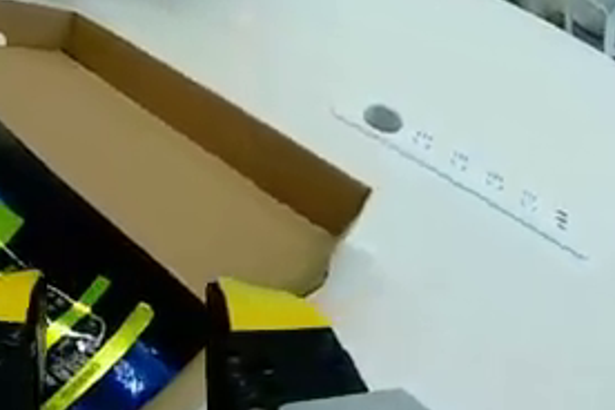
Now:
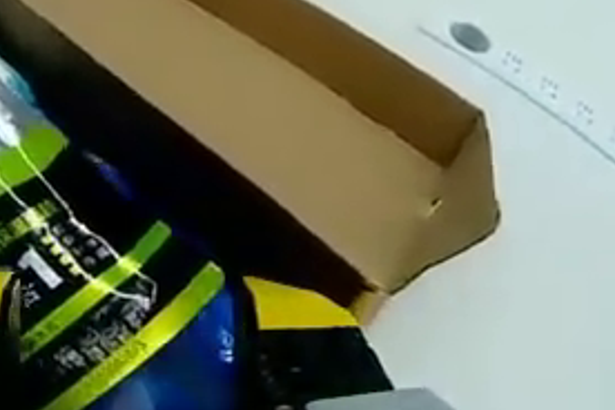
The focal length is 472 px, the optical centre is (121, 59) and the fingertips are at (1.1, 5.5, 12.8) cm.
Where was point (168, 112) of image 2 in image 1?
[93, 202]
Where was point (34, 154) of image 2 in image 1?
out of view
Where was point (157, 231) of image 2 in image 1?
[100, 282]
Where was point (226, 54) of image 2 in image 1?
[145, 143]
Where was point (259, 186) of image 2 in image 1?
[165, 266]
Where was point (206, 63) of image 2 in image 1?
[124, 152]
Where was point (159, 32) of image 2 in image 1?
[87, 124]
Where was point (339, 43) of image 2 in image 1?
[250, 133]
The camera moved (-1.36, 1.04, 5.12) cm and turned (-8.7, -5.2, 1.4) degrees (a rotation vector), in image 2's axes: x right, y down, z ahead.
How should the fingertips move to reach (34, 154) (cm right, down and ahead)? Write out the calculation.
In image 1: out of view, so can't triangulate
Depth by eye: about 17.3 cm
Right of the camera: about -3.3 cm
Down from the camera: about 3.6 cm
Offset = (right, down, depth) - fingertips = (-3.3, 3.6, 17.3) - (1.1, 5.5, 12.8) = (-4.4, -1.9, 4.5) cm
Would closing now pinch that exact spot? no
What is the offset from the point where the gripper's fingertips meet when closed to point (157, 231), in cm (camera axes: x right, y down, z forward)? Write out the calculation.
In image 1: (100, 282)
Lens distortion: too large to triangulate
Depth by eye: about 14.8 cm
Right of the camera: about 1.2 cm
Down from the camera: about 5.7 cm
Offset = (right, down, depth) - fingertips = (1.2, 5.7, 14.8) - (1.1, 5.5, 12.8) = (0.1, 0.2, 2.0) cm
Would closing now pinch that exact spot? no
